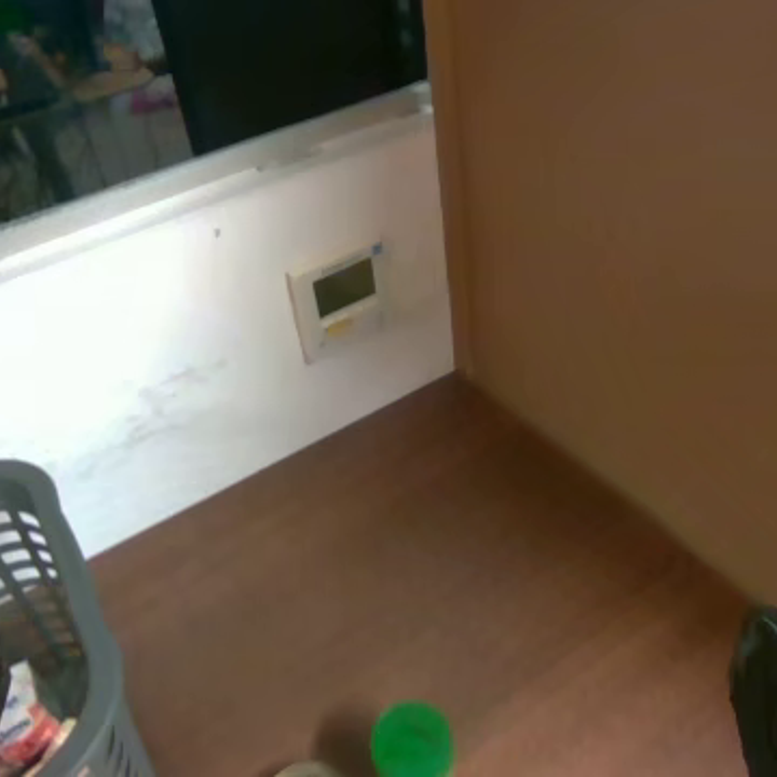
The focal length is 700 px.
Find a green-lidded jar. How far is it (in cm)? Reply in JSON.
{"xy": [411, 734], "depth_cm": 56.5}
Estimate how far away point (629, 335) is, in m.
0.70
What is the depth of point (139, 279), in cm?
70.4
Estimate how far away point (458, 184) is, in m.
0.84
